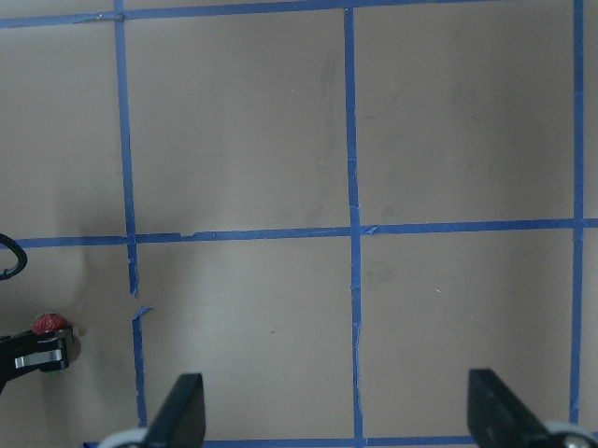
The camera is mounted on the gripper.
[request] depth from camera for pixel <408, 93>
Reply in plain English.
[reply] About 17.9 in.
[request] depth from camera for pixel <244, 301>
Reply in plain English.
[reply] About 18.8 in.
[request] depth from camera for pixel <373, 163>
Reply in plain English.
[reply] About 18.2 in.
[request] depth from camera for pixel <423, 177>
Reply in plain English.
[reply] About 18.2 in.
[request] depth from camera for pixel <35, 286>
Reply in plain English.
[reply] About 18.9 in.
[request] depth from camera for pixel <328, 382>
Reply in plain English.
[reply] About 18.9 in.
